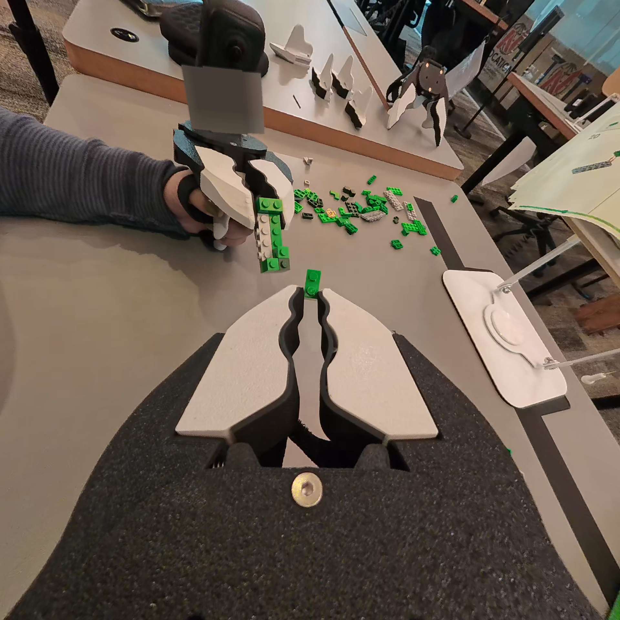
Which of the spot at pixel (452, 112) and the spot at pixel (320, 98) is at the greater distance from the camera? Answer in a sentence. Between the spot at pixel (452, 112) and the spot at pixel (320, 98), the more distant from the lens is the spot at pixel (452, 112).
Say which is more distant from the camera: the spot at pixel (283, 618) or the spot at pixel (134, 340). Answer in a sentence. Depth comparison of the spot at pixel (283, 618) and the spot at pixel (134, 340): the farther is the spot at pixel (134, 340).
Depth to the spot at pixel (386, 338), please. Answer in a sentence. The distance between the camera and the spot at pixel (386, 338) comes out to 93 mm.
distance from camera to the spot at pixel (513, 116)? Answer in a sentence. From the lens, the spot at pixel (513, 116) is about 1593 mm away.
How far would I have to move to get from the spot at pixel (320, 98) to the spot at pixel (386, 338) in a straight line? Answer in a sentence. As the crow flies, the spot at pixel (320, 98) to the spot at pixel (386, 338) is 619 mm.
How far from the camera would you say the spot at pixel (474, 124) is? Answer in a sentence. The spot at pixel (474, 124) appears at a camera distance of 3478 mm.
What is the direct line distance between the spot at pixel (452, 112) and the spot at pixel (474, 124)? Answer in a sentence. Measured point to point, the spot at pixel (452, 112) and the spot at pixel (474, 124) are 417 mm apart.
